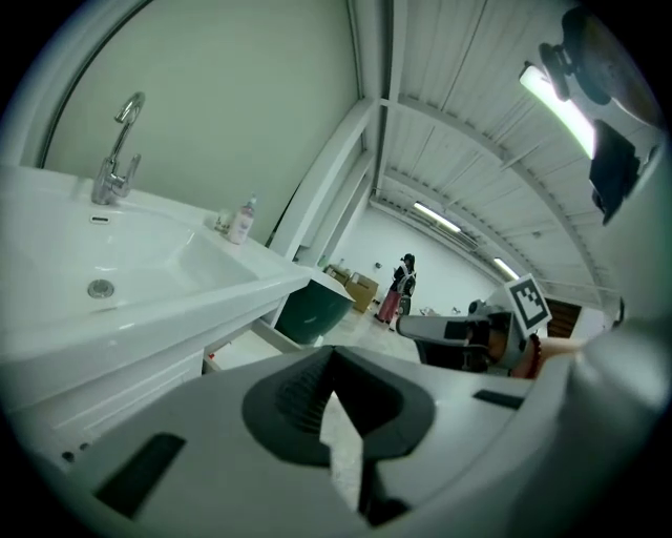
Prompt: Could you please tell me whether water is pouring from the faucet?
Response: No, it isn't.

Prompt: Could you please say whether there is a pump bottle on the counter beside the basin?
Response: Yes, there is a pump bottle beside the basin.

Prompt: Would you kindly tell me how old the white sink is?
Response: I'm sorry, but the sink's age can't be told from the photo.

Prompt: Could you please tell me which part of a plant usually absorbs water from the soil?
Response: The roots.

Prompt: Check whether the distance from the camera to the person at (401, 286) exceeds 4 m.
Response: No.

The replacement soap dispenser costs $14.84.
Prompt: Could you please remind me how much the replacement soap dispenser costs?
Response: The replacement soap dispenser costs $14.84.

